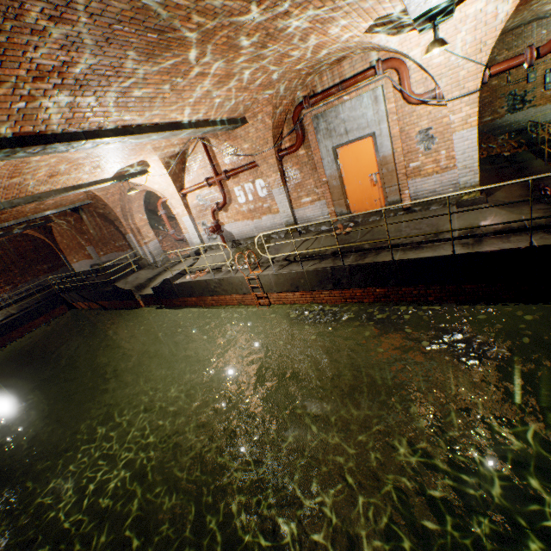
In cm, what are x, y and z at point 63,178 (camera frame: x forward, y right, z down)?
(784, -604, -275)

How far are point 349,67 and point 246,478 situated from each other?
12.2m

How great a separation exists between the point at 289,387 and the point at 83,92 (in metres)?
9.99

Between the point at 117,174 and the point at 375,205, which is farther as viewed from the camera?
the point at 117,174

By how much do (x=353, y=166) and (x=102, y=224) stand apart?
14876mm

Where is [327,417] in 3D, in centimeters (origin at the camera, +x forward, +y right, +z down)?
(901, 170, 466)

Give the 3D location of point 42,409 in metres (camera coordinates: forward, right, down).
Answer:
(15.88, -13.42, 7.71)

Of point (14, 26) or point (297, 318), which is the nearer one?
point (14, 26)

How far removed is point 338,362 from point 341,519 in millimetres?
3983

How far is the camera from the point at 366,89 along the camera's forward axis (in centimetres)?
706

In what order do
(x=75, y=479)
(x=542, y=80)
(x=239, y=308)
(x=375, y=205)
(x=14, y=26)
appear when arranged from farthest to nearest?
(x=542, y=80) > (x=75, y=479) > (x=239, y=308) > (x=375, y=205) > (x=14, y=26)

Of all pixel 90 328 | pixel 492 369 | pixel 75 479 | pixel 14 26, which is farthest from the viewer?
pixel 90 328

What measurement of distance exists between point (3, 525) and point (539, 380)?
17.2 m

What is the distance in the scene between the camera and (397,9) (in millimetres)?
4270

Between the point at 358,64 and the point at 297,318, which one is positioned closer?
the point at 358,64

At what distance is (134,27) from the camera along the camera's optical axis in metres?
2.98

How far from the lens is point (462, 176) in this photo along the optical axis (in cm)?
695

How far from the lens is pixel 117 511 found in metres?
8.87

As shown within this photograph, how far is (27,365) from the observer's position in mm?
16938

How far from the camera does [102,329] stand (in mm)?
18156

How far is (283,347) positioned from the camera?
995 centimetres

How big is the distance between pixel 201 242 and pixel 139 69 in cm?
922

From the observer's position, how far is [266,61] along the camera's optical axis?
5281 millimetres
